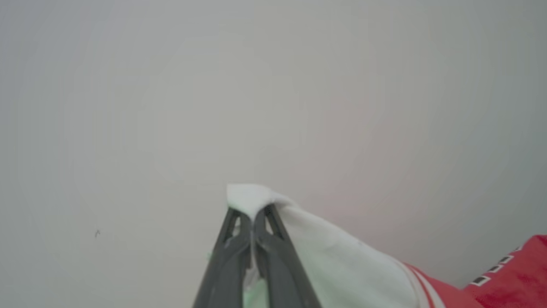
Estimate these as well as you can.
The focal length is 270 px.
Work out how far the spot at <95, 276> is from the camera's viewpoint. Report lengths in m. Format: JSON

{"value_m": 0.303}

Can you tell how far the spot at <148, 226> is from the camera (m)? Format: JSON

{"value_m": 0.316}

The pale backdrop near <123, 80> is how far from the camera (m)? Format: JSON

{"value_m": 0.292}

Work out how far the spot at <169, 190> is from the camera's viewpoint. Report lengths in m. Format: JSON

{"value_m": 0.318}

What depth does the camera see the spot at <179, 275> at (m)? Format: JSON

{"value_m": 0.332}

